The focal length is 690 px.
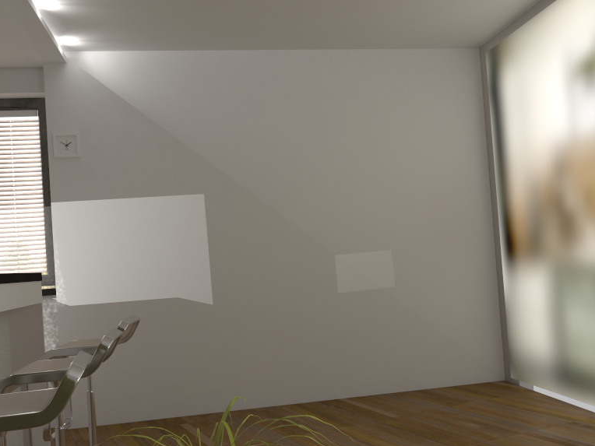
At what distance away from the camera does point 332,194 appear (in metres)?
5.43

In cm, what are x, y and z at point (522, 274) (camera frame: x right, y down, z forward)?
(169, 39, 510)

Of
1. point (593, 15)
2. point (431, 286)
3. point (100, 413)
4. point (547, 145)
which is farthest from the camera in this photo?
point (431, 286)

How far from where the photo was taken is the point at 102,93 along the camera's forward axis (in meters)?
5.23

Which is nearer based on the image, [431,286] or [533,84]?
[533,84]

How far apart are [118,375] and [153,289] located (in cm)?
67

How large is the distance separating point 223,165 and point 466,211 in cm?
199

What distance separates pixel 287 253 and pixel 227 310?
2.06ft

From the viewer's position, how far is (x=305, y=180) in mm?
5412

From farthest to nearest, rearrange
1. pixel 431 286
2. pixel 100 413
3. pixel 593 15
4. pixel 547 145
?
pixel 431 286
pixel 100 413
pixel 547 145
pixel 593 15

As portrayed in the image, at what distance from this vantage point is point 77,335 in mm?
5089

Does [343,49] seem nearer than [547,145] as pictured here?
No

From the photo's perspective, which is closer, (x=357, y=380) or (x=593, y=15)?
(x=593, y=15)

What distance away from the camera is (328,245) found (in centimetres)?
540

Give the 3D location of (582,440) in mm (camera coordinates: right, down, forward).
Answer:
(1561, 1192, 3690)

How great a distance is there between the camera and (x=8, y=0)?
13.1 feet

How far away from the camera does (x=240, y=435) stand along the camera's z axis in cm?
443

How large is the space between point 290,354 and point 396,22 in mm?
2589

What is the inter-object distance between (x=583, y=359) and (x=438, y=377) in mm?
1384

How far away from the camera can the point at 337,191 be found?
17.9 feet

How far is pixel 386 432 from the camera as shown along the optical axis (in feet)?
13.8

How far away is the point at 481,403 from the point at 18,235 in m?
3.66

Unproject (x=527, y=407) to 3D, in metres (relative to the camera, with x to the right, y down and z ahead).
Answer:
(1.55, 1.24, 4.55)
